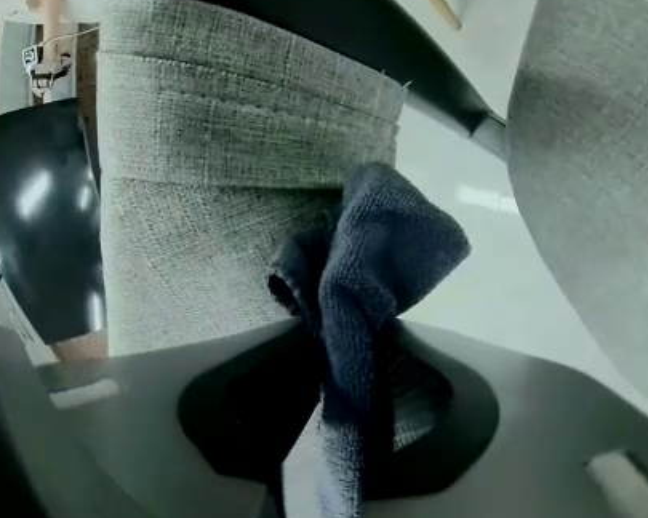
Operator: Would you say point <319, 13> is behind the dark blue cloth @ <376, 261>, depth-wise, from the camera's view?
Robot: no
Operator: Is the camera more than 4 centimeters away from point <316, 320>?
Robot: yes
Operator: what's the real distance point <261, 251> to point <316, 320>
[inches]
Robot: 1.3 inches
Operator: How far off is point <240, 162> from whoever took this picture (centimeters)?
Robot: 6.7 centimeters
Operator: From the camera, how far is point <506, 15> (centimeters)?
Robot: 25.9 centimeters
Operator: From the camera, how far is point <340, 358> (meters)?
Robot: 0.087 meters
